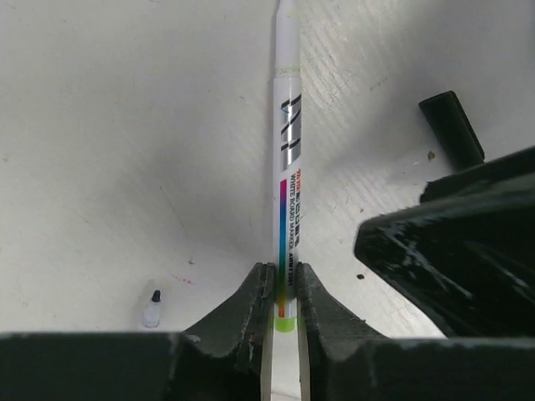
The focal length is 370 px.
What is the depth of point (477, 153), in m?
0.140
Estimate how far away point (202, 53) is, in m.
0.129
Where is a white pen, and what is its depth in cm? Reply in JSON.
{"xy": [287, 83], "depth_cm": 13.1}
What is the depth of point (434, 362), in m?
0.032
